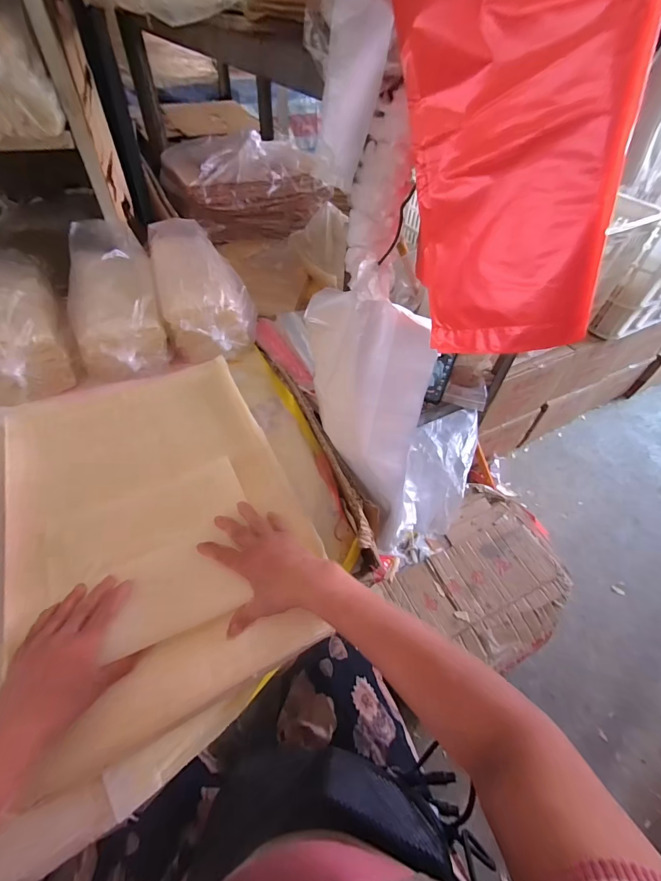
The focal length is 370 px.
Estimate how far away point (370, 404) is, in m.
0.451
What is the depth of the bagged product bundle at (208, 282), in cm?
71.6
